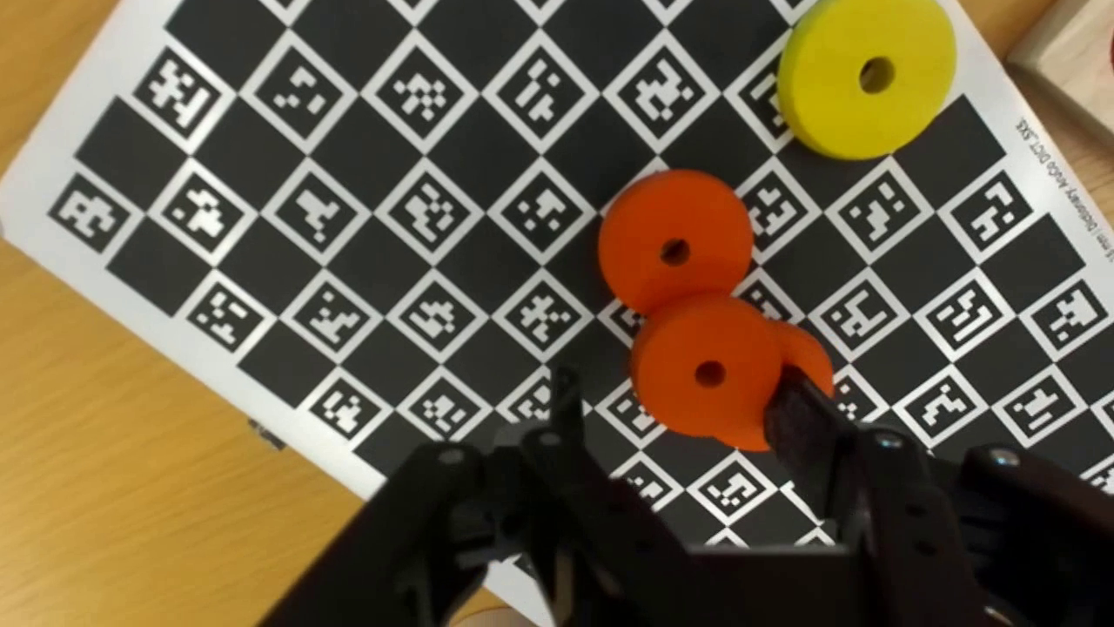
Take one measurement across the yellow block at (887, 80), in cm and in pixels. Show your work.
Actual span ≈ 3.7 cm
Edge pixels: (777, 80), (953, 80)
Span in pixels = 953 - 777 = 176 px
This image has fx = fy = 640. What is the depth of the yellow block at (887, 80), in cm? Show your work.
Depth = focal length · actual span / span in pixels = 640 · 3.7 / 176 = 13.5 cm
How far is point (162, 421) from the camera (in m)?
0.209
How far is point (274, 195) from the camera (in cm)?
15.8
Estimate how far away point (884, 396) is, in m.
0.180
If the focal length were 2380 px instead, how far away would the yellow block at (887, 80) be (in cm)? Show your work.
Depth = focal length · actual span / span in pixels = 2380 · 3.7 / 176 = 50.0 cm
